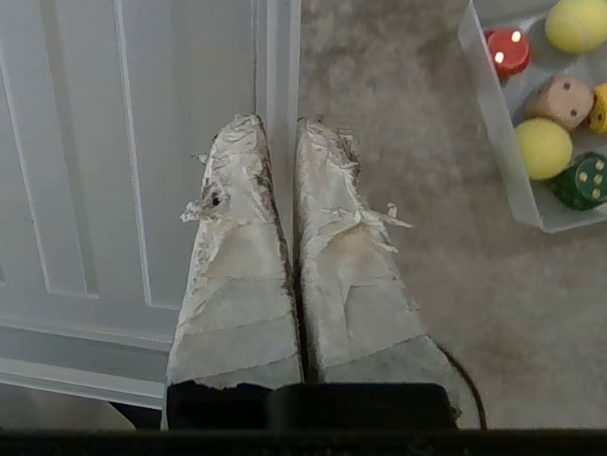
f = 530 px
width of the red die seen at (507, 40)?
1. 0.044 meters 2. 0.064 meters
1.

Tell me the distance between the camera and the red die seen at (507, 40).
1. 0.800 meters 2. 0.406 meters 3. 0.570 meters 4. 1.123 meters
3.

Estimate the camera's range to the dark green die seen at (586, 185).
1. 0.549 meters 2. 0.248 meters 3. 0.369 meters 4. 0.167 meters
1.

Please give distance of the red die seen at (507, 40) from the dark green die seen at (586, 185).
1. 0.174 meters 2. 0.568 meters 3. 0.314 meters
1.

